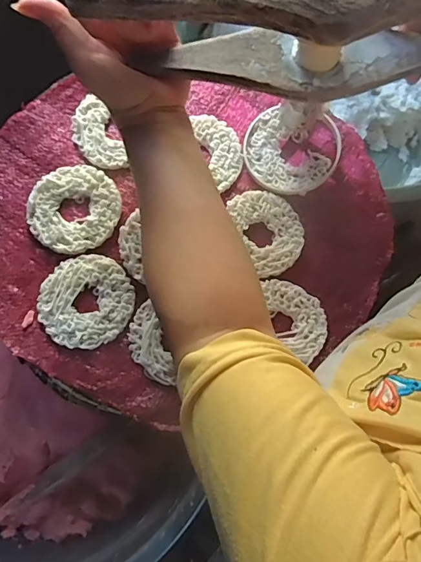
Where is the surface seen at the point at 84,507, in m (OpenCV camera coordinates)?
(-0.127, 0.227, 0.438)

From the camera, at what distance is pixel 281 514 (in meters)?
0.180

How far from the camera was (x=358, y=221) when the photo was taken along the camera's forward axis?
39.5 centimetres

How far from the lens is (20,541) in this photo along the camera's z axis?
435 millimetres

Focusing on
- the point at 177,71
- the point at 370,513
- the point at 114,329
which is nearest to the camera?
the point at 370,513

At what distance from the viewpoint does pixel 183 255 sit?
281 millimetres

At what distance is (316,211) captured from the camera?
398 millimetres

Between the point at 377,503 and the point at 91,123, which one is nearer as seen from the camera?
the point at 377,503

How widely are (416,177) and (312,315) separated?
309 mm

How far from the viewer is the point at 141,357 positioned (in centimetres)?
36.3

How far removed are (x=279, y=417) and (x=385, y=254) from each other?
0.229 m

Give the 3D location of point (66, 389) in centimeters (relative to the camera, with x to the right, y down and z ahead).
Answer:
(-11.8, 8.9, 35.9)

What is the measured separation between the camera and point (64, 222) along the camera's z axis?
0.388 meters

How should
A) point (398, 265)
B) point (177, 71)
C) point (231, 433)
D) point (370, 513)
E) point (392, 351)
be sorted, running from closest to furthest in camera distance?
point (370, 513) → point (231, 433) → point (392, 351) → point (177, 71) → point (398, 265)

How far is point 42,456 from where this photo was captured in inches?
18.57

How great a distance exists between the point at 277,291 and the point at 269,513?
8.56 inches

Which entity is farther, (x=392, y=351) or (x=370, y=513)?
(x=392, y=351)

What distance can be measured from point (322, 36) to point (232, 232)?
135mm

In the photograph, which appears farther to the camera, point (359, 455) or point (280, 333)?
point (280, 333)

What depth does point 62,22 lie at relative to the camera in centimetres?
29.3

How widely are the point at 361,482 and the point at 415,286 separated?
19.7 cm

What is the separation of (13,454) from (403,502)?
42.4 cm

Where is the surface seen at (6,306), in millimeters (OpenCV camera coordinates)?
(-173, 22, 371)
